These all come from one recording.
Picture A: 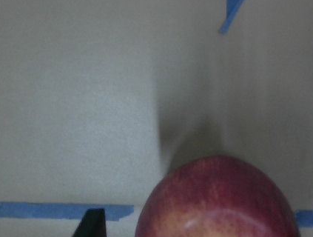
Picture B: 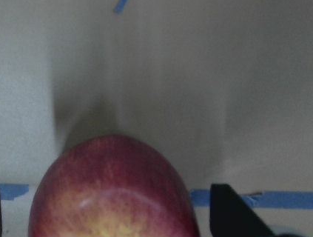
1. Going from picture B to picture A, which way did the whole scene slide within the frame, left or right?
right
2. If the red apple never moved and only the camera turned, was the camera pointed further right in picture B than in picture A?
yes
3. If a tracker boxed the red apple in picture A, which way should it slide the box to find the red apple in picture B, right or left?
left
